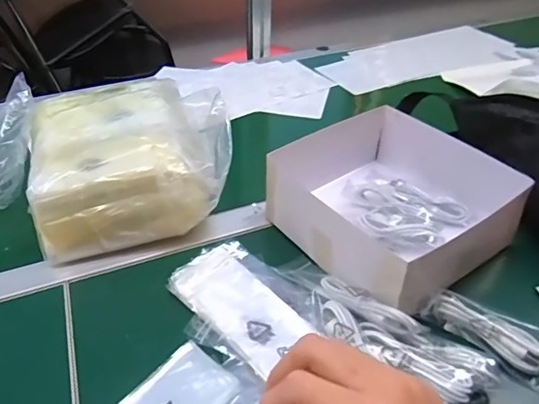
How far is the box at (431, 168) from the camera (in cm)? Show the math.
Endpoints: (278, 147), (490, 257)
True size ≈ 27.2 cm
Apparent size = √((490 - 278)² + (257 - 147)²) = 239 px
Focal length ≈ 470 px
Distance from the camera = focal length × true size / apparent size = 470 × 27.2 / 239 = 53.5 cm
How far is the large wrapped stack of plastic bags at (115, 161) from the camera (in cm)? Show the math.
Endpoints: (28, 172), (228, 171)
True size ≈ 25.7 cm
Apparent size = √((228 - 28)² + (172 - 171)²) = 200 px
Distance from the camera = focal length × true size / apparent size = 470 × 25.7 / 200 = 60.4 cm
